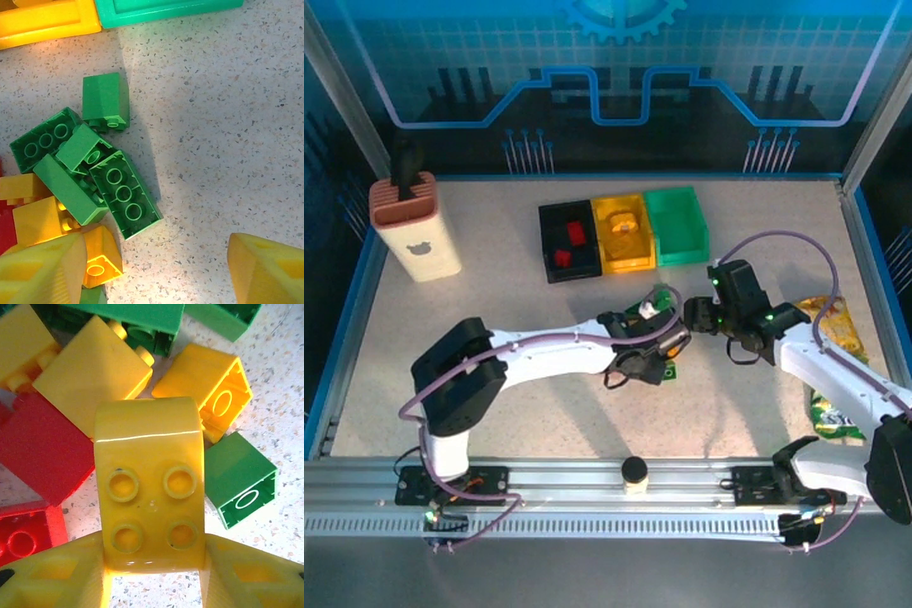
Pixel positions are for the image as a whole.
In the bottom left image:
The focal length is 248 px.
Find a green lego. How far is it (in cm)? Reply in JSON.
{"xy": [240, 475], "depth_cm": 11.1}
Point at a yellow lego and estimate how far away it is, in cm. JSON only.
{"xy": [149, 488], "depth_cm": 7.7}
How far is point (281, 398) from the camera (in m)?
0.134
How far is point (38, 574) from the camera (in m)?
0.066
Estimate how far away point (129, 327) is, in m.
0.104
